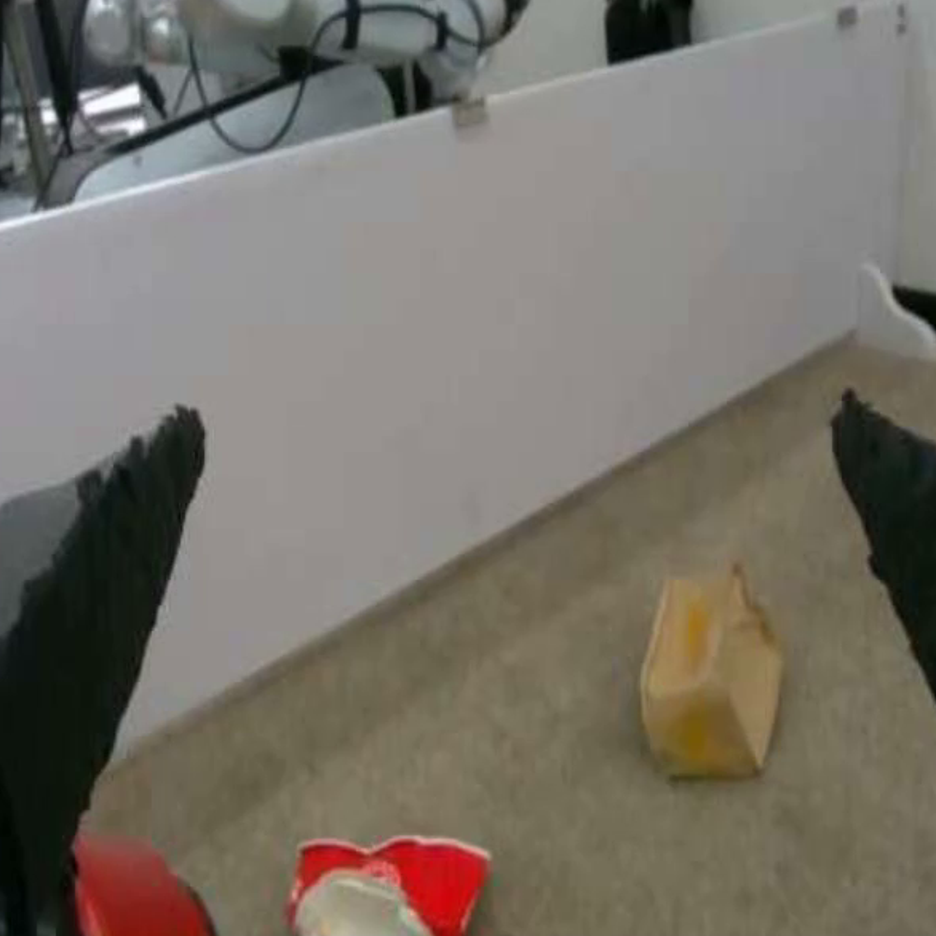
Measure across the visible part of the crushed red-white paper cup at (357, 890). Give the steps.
True size ~ 14.8 cm
Edge pixels: (291, 890), (480, 892)
Apparent size = sqrt((480 - 291)**2 + (892 - 890)**2) = 189 px
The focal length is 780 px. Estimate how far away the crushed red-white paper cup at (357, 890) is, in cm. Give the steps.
Distance from the camera = focal length * true size / apparent size = 780 * 14.8 / 189 = 61.1 cm
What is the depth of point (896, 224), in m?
1.317
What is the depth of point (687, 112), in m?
1.012
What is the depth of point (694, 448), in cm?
111.1
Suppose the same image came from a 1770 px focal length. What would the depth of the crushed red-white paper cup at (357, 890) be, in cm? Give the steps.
Distance from the camera = focal length * true size / apparent size = 1770 * 14.8 / 189 = 138.6 cm
